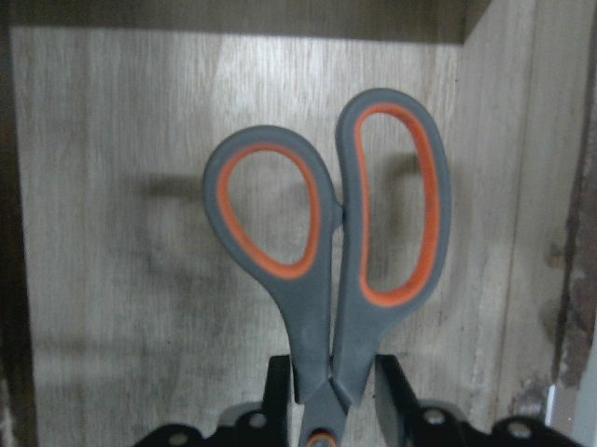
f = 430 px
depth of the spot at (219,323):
7.5 inches
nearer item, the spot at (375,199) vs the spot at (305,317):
the spot at (305,317)
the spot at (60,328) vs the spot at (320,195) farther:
the spot at (60,328)
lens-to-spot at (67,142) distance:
7.0 inches
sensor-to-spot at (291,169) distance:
7.1 inches
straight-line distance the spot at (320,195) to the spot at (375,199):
2.3 inches
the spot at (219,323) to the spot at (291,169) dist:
2.9 inches
